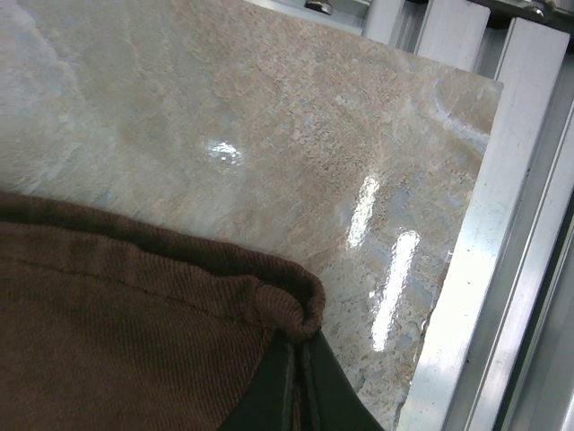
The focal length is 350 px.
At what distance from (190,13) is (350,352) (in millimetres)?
110

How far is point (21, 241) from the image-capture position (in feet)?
0.319

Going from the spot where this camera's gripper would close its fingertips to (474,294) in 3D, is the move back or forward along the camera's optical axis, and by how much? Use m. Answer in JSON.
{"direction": "forward", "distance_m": 0.030}

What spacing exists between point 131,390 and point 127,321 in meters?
0.020

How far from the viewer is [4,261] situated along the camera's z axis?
0.098m

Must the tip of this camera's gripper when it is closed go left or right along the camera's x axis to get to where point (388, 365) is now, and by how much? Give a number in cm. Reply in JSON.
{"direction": "right", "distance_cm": 2.8}

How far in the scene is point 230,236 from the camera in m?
0.104

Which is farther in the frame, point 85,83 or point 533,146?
point 533,146

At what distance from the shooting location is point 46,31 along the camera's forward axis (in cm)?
9.9

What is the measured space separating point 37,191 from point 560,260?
0.176m

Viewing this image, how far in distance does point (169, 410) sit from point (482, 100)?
5.07 inches

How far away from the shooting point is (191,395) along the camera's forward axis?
0.325ft

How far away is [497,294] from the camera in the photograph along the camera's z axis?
126 millimetres

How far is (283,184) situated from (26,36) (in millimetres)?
84

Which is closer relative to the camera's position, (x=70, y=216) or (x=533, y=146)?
(x=70, y=216)

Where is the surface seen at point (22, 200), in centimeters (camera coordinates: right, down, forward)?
(-7.6, -0.5, 9.9)

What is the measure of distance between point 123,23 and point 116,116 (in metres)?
0.026

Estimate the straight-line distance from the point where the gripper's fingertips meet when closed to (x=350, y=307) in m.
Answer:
0.021

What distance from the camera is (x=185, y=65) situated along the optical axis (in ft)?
0.332

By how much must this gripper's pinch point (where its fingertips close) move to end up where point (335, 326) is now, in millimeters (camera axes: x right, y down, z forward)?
(12, -2, 12)

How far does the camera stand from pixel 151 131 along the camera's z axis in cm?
10.2

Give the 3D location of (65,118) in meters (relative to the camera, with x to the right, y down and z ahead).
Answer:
(-0.065, -0.028, 0.101)

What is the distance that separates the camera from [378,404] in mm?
108

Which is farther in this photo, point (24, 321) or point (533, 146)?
point (533, 146)

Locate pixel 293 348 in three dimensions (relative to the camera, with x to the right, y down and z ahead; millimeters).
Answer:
(1, 32, 84)
